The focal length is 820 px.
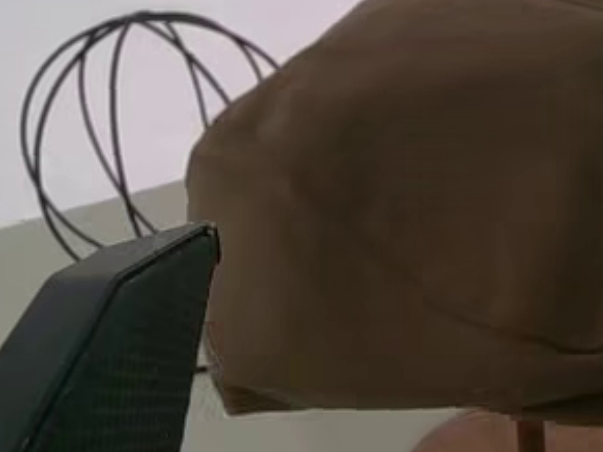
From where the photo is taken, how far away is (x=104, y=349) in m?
0.075

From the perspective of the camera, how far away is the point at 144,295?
0.275 feet

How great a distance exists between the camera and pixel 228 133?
0.851ft

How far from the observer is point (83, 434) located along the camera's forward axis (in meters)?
0.072

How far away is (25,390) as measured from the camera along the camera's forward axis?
69mm

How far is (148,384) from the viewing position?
84 millimetres

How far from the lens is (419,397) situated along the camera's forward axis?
0.207 meters

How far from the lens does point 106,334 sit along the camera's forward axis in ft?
0.250
